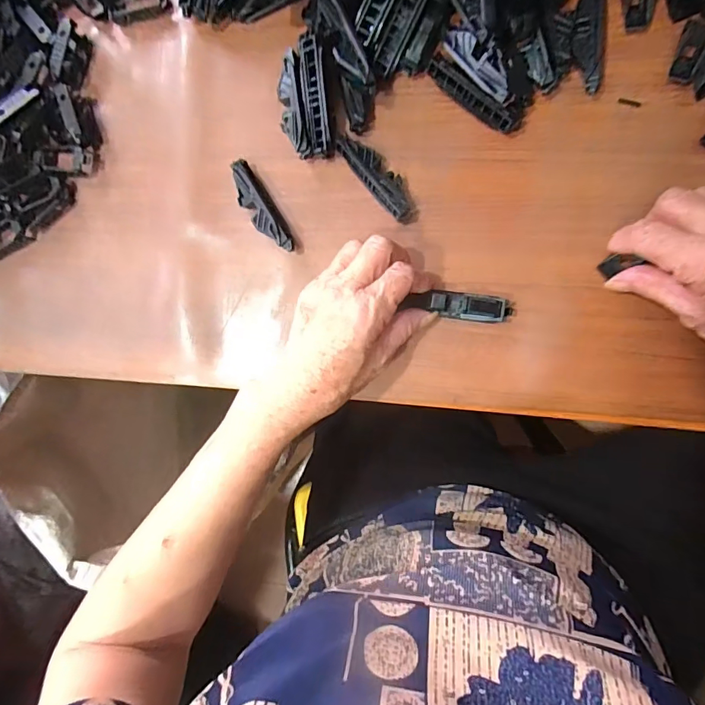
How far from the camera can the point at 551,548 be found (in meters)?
0.340

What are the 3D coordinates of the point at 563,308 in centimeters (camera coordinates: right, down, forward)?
(15.1, -3.2, 31.9)

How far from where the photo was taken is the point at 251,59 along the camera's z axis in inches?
14.15

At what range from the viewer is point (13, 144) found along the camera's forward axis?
36.7 centimetres

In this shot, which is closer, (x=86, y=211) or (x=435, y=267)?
(x=435, y=267)

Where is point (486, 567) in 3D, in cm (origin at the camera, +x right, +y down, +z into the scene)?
(8.7, 14.0, 28.9)

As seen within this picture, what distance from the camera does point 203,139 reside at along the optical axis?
0.366 m

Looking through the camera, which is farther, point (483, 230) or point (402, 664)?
point (483, 230)

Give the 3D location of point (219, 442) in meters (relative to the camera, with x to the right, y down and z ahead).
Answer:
(-0.091, 0.062, 0.303)

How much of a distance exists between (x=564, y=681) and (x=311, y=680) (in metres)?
0.125

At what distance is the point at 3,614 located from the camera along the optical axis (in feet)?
1.861

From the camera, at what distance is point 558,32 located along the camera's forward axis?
0.995ft

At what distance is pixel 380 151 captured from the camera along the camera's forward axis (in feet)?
1.118

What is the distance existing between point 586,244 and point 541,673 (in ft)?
0.866

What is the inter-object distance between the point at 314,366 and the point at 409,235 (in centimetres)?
12.7

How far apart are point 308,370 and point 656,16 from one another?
33.9 centimetres

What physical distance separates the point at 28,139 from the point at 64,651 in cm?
38.5

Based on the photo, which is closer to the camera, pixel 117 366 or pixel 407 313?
pixel 407 313

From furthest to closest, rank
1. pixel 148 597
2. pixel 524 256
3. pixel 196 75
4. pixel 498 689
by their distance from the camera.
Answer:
pixel 196 75
pixel 524 256
pixel 148 597
pixel 498 689

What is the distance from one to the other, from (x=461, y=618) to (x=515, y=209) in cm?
26.9

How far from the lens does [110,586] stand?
290mm

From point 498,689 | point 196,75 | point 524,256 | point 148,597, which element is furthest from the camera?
point 196,75

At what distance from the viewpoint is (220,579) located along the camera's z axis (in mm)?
322
